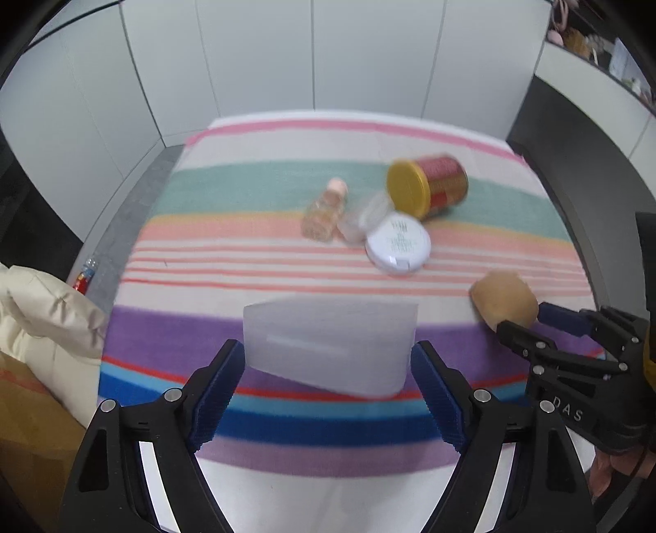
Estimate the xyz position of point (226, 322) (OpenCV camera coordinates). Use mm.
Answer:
(-76, 35, 181)

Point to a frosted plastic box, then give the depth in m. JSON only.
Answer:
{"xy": [328, 336], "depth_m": 0.129}

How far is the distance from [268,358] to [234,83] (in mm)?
1180

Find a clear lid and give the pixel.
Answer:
(365,217)

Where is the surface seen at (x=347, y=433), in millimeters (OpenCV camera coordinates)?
(14, 104, 145)

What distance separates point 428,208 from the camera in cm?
19.8

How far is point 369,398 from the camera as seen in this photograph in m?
0.156

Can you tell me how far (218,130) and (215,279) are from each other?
272mm

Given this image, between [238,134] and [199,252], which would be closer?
[199,252]

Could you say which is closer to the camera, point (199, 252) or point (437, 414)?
point (437, 414)

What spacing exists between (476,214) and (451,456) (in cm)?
24.1

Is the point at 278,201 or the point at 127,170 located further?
the point at 127,170

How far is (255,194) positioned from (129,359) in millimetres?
203

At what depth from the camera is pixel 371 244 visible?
19.8 cm

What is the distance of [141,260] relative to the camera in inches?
8.16

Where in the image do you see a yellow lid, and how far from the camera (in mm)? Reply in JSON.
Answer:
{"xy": [408, 189], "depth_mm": 203}

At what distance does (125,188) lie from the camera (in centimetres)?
90.2

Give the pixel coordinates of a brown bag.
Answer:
(25, 410)

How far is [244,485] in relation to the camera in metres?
0.123

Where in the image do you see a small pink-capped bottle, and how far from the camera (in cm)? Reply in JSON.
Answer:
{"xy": [326, 209], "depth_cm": 21.7}

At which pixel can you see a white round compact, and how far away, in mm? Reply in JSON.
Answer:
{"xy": [398, 246], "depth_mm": 196}

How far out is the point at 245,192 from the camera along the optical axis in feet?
0.810

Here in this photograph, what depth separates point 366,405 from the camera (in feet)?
0.505
